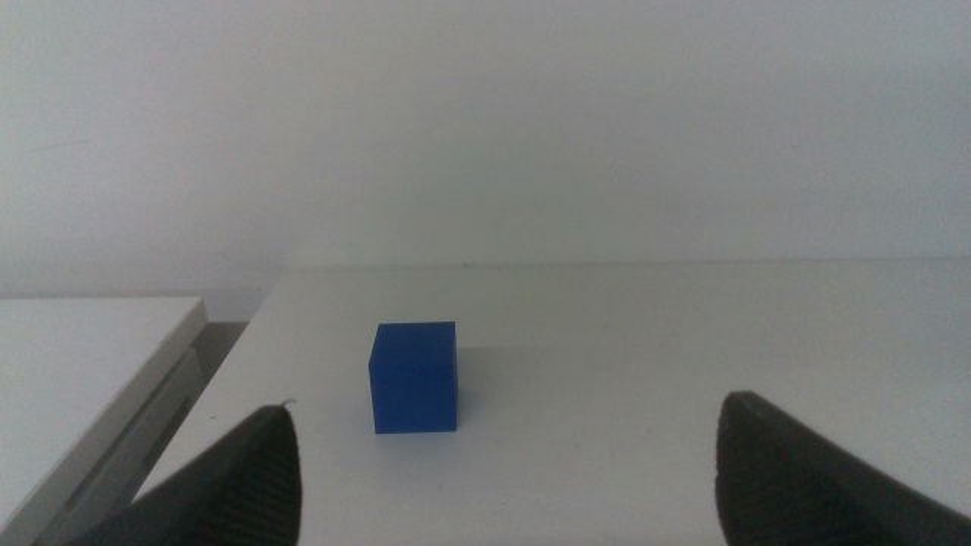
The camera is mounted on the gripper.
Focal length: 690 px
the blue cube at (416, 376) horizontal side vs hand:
Left.
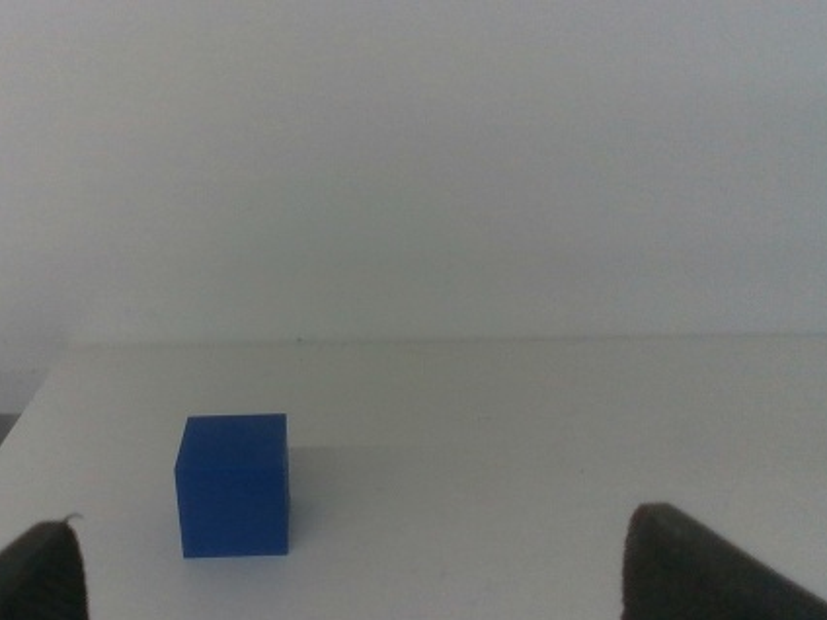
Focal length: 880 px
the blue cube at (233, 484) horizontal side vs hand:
Left.
